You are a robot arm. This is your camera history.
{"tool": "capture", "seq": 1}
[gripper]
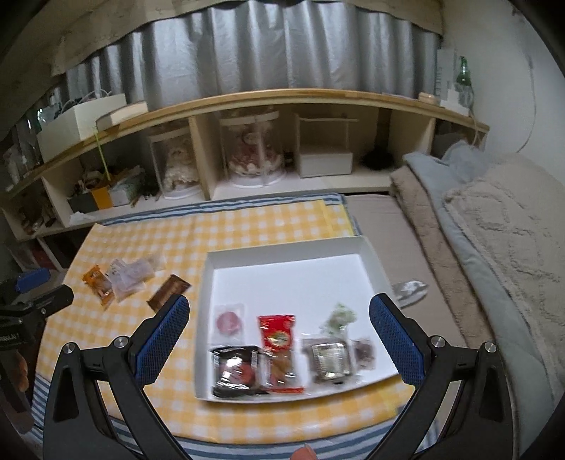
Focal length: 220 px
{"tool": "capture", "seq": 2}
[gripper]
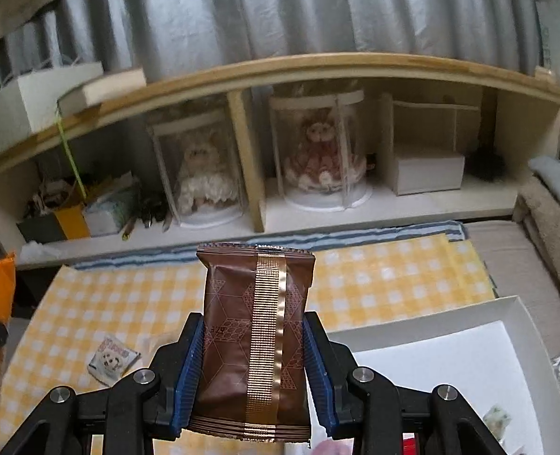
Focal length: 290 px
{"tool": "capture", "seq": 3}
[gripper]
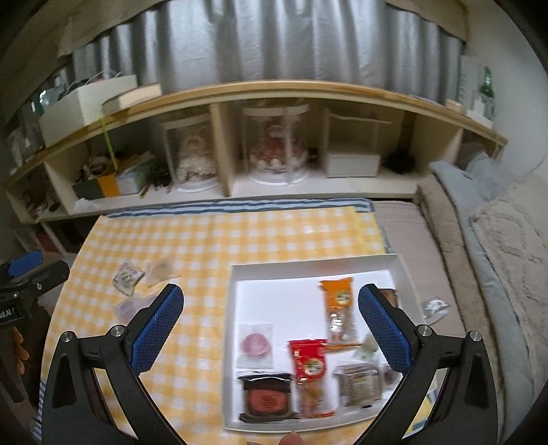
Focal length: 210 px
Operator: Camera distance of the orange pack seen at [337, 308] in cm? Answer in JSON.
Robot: {"answer_cm": 30.5}
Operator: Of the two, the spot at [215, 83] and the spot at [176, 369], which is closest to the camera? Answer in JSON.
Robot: {"answer": "spot at [176, 369]"}
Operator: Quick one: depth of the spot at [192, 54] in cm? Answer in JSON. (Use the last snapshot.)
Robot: {"answer_cm": 50.4}
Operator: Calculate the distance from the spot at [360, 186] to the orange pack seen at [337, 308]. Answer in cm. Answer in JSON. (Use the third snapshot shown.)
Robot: {"answer_cm": 38.5}
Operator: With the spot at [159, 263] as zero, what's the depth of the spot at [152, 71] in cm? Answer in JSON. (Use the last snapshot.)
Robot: {"answer_cm": 12.3}
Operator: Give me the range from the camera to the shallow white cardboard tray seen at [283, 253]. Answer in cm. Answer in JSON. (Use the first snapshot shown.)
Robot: {"answer_cm": 42.0}
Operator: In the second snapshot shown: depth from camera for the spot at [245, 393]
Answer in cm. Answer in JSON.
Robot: {"answer_cm": 9.2}
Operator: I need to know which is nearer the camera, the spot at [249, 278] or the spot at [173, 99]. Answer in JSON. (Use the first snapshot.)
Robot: {"answer": "spot at [249, 278]"}
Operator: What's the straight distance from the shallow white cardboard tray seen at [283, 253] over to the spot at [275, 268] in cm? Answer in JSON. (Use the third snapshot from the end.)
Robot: {"answer_cm": 3.3}
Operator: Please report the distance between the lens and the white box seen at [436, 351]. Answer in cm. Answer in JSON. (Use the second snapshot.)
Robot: {"answer_cm": 29.5}
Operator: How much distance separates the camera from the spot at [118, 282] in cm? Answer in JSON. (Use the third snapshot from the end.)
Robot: {"answer_cm": 36.1}
